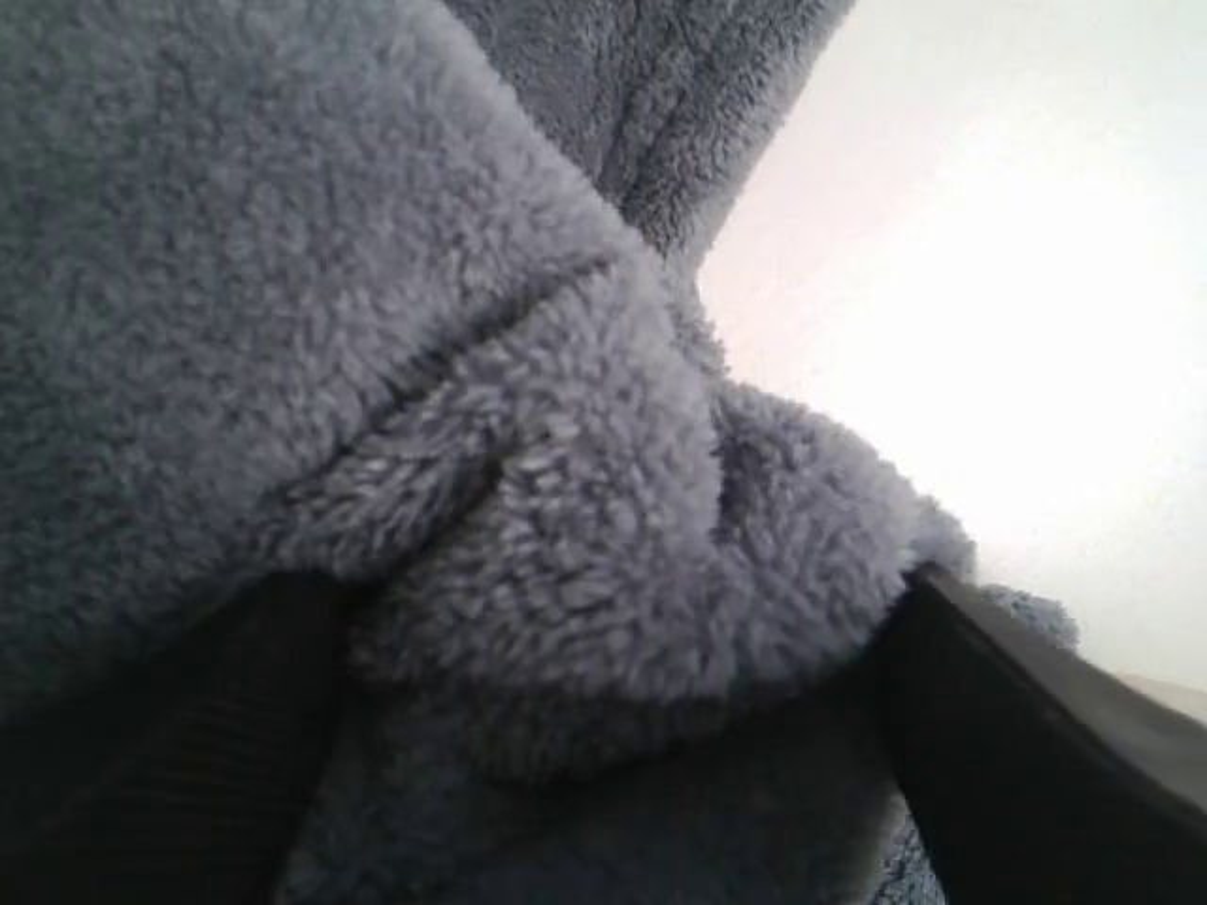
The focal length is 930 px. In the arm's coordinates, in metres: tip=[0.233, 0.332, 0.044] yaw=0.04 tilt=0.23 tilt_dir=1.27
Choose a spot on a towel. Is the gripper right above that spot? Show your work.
Towel: at (568, 511)
Where the gripper would land: (613, 676)
Offset right in the image ≈ -0.008 m
Offset up in the image ≈ 0.027 m
Image right, in the arm's axes = (cos(yaw), sin(yaw)) = (cos(0.04), sin(0.04)) = (0.999, 0.040)
Image up, in the arm's axes = (-sin(yaw), cos(yaw)) = (-0.040, 0.999)
Move = offset right · image right + offset up · image up = -0.008 · (0.999, 0.040) + 0.027 · (-0.040, 0.999) = (-0.009, 0.027) m
Target = tip + move = (0.233, 0.332) + (-0.009, 0.027) = (0.224, 0.359) m
Length of the move = √((-0.009)² + 0.027²) = 0.028 m
Lined up (within 0.02 m)? 0.028 ≥ 0.02, so no
